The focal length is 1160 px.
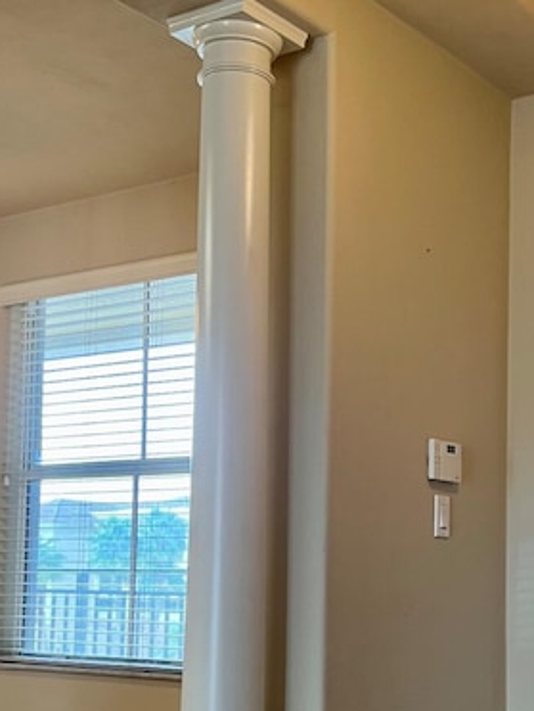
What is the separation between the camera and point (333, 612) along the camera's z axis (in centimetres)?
262

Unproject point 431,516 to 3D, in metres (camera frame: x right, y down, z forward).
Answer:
(0.43, 0.42, 2.97)

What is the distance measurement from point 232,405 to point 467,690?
1090mm

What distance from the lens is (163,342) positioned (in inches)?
171

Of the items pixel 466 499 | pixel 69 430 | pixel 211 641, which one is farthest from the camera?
pixel 69 430

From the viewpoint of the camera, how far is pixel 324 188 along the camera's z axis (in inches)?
109

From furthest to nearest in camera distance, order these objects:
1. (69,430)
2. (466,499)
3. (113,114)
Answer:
(69,430)
(113,114)
(466,499)

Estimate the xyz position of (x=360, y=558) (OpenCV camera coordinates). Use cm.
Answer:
(22, 48, 272)

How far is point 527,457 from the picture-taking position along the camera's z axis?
3284 mm

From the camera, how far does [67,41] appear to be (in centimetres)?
338

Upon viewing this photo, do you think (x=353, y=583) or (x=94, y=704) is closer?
(x=353, y=583)

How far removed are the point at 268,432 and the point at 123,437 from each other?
5.87 feet

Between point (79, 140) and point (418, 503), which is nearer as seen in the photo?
point (418, 503)

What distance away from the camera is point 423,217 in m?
3.07

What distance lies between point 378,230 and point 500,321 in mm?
636

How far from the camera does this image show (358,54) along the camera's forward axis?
292 cm

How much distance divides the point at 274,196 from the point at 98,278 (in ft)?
5.93

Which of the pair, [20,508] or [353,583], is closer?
[353,583]

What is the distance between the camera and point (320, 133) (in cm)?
281

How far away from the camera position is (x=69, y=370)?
4674mm

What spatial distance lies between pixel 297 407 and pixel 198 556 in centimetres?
42

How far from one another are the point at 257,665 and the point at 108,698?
1.85 metres

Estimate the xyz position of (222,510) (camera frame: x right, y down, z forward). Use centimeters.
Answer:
(-10, 35, 257)
